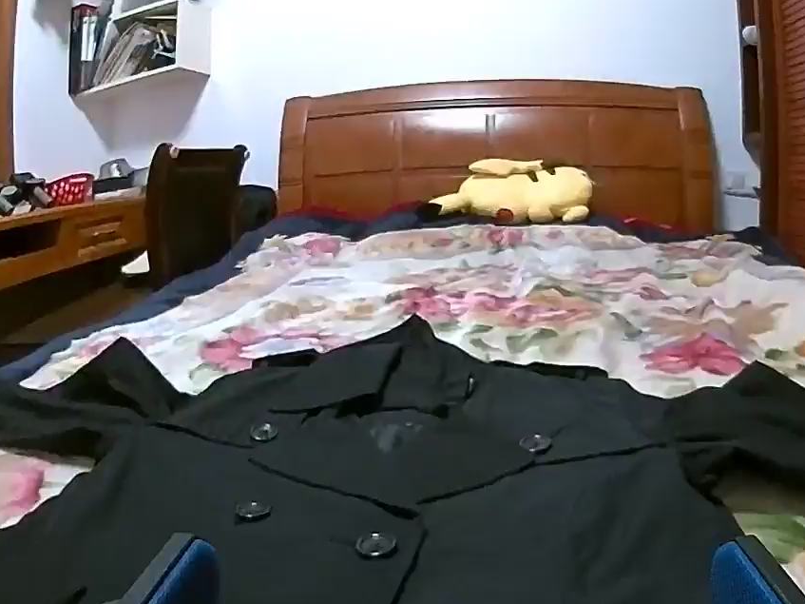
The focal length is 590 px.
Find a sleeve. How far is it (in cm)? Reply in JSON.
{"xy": [766, 426], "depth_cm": 36.5}
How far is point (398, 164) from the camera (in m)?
1.766
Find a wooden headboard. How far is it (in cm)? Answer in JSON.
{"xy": [365, 151], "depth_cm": 177.8}
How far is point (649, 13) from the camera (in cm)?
161.1
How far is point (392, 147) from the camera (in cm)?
176.5
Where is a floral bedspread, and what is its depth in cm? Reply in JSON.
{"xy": [671, 344], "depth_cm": 65.8}
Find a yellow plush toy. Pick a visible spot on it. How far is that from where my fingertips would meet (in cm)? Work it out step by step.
Where the fingertips would meet: pixel (464, 535), depth ~ 12.9 cm
Yellow plush toy: pixel (503, 189), depth ~ 157.4 cm
Forward = object depth - fingertip depth = 157.4 - 12.9 = 144.5 cm
Right of the fingertips ~ 11.8 cm
Down from the fingertips ~ -53.8 cm
Distance = sqrt(forward**2 + right**2 + down**2) = sqrt(144.5**2 + 11.8**2 + (-53.8)**2) = 154.6 cm
